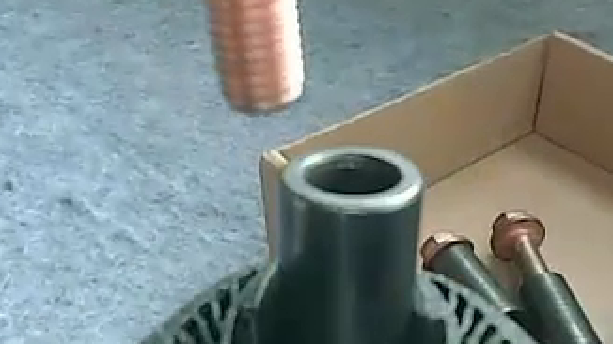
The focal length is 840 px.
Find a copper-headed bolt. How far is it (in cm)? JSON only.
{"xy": [559, 326], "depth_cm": 26.9}
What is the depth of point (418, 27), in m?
0.484
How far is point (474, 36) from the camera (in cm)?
47.4
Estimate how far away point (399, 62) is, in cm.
44.9
